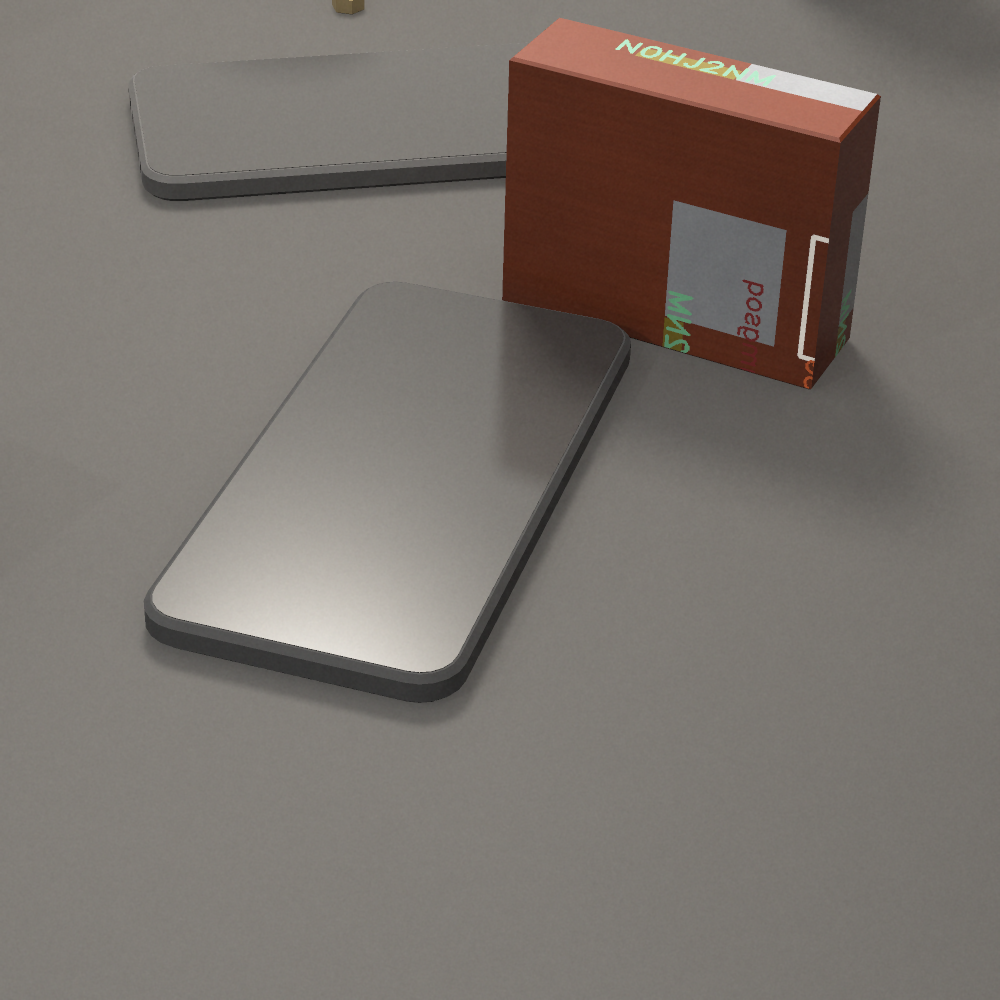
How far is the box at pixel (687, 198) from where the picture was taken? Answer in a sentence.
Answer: From the viewpoint of this photo, the box at pixel (687, 198) is 61.4 centimetres away.
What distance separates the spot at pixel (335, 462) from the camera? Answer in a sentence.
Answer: The estimated depth of the spot at pixel (335, 462) from the camera is 58.3 centimetres.
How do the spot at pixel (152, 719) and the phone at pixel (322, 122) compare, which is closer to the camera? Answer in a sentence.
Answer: Of the spot at pixel (152, 719) and the phone at pixel (322, 122), the camera is closer to the spot at pixel (152, 719).
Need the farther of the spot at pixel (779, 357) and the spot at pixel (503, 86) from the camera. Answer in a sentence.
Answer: Measured from the camera, the farther of the spot at pixel (779, 357) and the spot at pixel (503, 86) is the spot at pixel (503, 86).
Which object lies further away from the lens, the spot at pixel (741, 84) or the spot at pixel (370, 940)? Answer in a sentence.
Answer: Between the spot at pixel (741, 84) and the spot at pixel (370, 940), the object deeper in the scene is the spot at pixel (741, 84).
